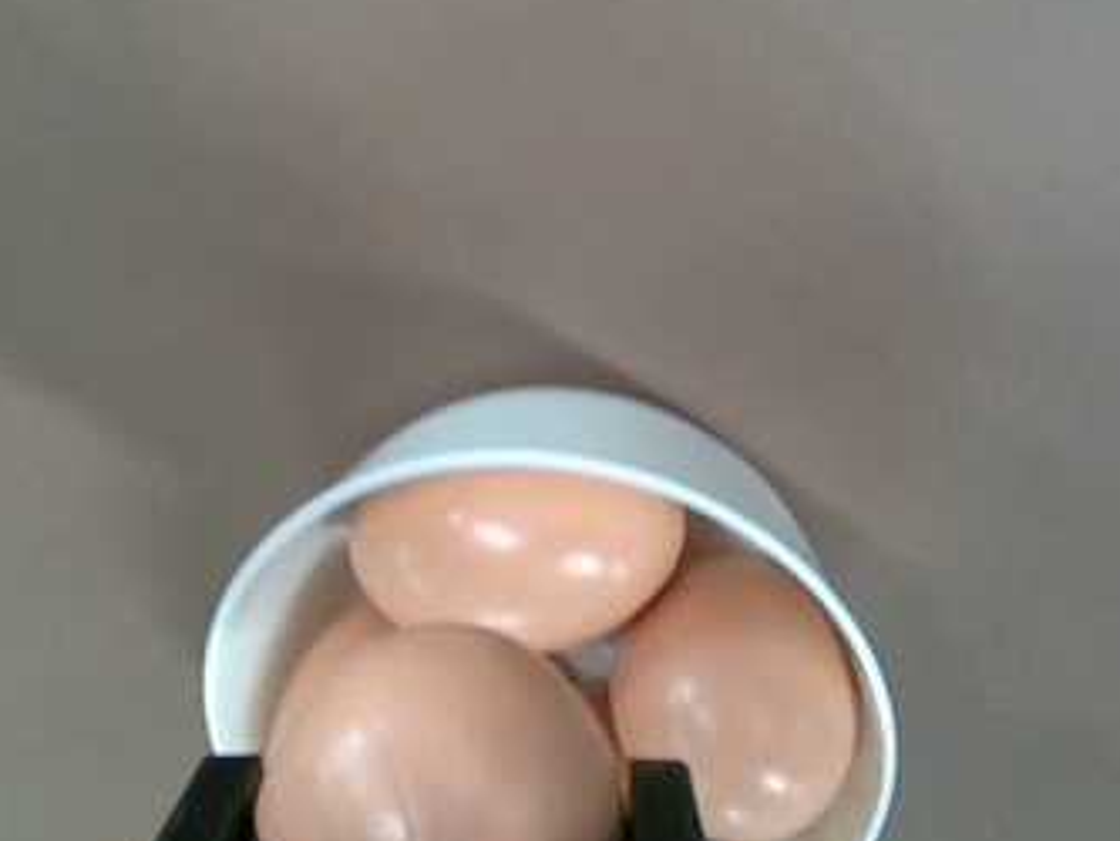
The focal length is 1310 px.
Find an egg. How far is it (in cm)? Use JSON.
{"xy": [539, 556], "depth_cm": 21.6}
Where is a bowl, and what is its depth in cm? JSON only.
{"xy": [294, 587], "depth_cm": 23.7}
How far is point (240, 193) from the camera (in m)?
0.234
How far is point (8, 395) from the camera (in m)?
0.259
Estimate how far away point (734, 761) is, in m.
0.211
